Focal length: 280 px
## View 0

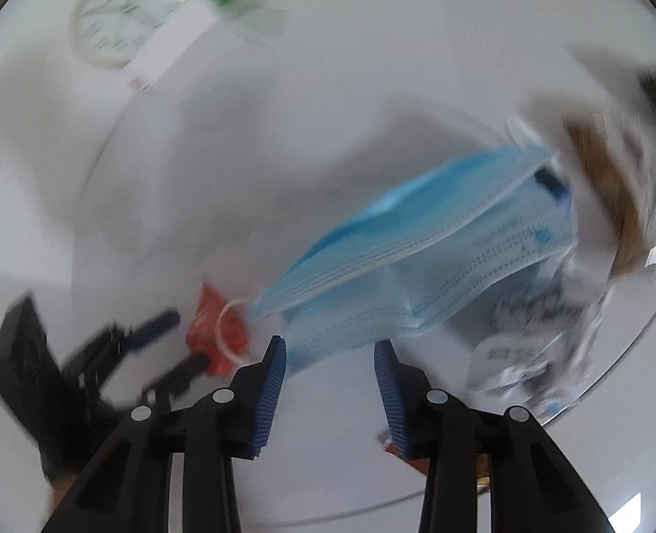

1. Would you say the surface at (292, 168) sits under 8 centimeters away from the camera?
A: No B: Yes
A: No
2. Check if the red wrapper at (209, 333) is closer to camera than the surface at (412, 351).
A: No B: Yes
A: No
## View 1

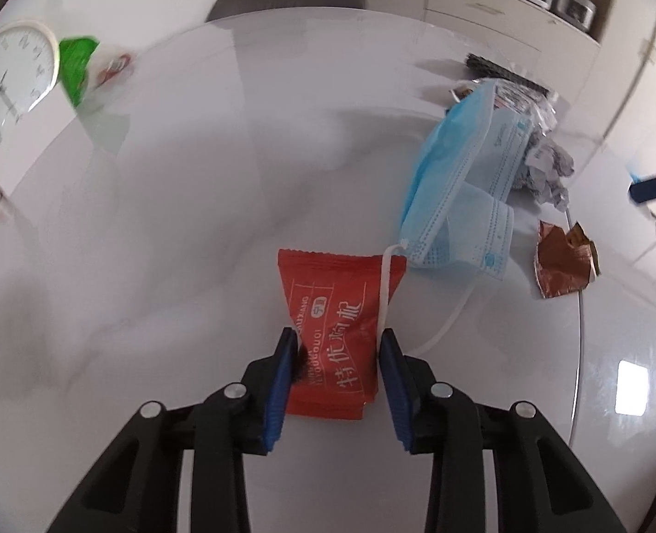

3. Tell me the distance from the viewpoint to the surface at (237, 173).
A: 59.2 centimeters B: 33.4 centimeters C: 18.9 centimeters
C: 18.9 centimeters
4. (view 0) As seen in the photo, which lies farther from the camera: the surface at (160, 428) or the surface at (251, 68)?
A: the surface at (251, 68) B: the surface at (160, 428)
A: the surface at (251, 68)
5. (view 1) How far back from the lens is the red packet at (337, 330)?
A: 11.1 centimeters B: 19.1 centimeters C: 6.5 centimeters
A: 11.1 centimeters
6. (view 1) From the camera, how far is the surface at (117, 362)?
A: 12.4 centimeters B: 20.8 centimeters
A: 12.4 centimeters
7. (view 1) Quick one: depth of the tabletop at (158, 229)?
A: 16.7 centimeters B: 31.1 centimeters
A: 16.7 centimeters
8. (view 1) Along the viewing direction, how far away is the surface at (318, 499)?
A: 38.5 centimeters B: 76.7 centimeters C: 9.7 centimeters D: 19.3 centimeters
C: 9.7 centimeters
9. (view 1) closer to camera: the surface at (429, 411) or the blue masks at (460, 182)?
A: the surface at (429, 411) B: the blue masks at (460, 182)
A: the surface at (429, 411)
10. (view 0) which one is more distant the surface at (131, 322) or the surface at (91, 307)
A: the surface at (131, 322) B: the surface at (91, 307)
B: the surface at (91, 307)
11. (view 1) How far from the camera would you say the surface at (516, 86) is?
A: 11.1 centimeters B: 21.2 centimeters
B: 21.2 centimeters
